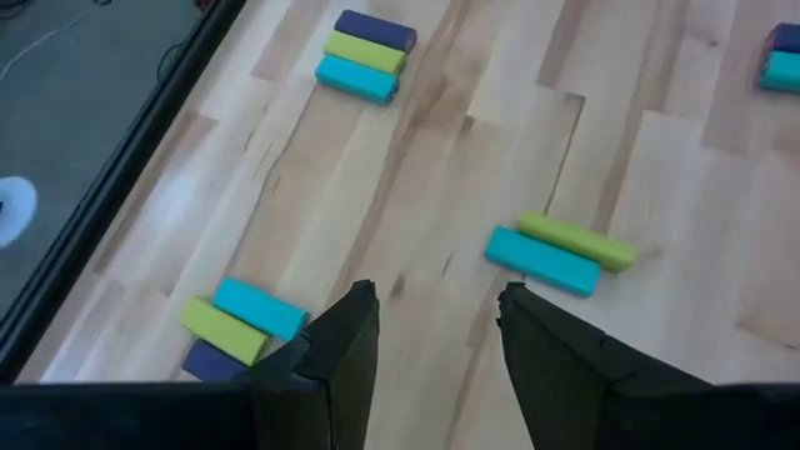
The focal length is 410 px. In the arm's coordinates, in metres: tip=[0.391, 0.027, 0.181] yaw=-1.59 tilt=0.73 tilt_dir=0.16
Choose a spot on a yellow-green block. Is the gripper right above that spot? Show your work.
Yellow-green block: pixel (565, 235)
Spot straight below the gripper: (462, 350)
Gap right in the picture ≈ 0.075 m
Gap up in the picture ≈ 0.071 m
Picture right, in the arm's axes = (cos(yaw), sin(yaw)) = (cos(-1.59), sin(-1.59)) = (-0.019, -1.000)
Picture up, in the arm's axes = (-sin(yaw), cos(yaw)) = (1.000, -0.019)
Move = gap right · picture right + gap up · picture up = 0.075 · (-0.019, -1.000) + 0.071 · (1.000, -0.019) = (0.070, -0.076) m
Target = tip + move = (0.391, 0.027) + (0.070, -0.076) = (0.461, -0.049) m
Length of the move = √(0.070² + (-0.076)²) = 0.103 m
Lined up (within 0.02 m)? 0.103 ≥ 0.02, so no
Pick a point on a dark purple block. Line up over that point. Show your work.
Dark purple block: pixel (356, 24)
Spot straight below the gripper: (462, 350)
Gap right in the picture ≈ -0.081 m
Gap up in the picture ≈ 0.291 m
Picture right, in the arm's axes = (cos(yaw), sin(yaw)) = (cos(-1.59), sin(-1.59)) = (-0.019, -1.000)
Picture up, in the arm's axes = (-sin(yaw), cos(yaw)) = (1.000, -0.019)
Move = gap right · picture right + gap up · picture up = -0.081 · (-0.019, -1.000) + 0.291 · (1.000, -0.019) = (0.293, 0.075) m
Target = tip + move = (0.391, 0.027) + (0.293, 0.075) = (0.684, 0.102) m
Length of the move = √(0.293² + 0.075²) = 0.302 m
Lined up already (within 0.02 m)? 0.302 ≥ 0.02, so no
